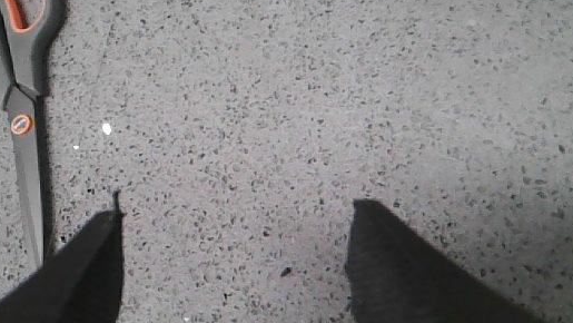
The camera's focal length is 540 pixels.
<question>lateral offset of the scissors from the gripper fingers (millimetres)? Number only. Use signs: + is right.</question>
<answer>-125</answer>
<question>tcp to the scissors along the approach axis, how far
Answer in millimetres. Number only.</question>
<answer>198</answer>
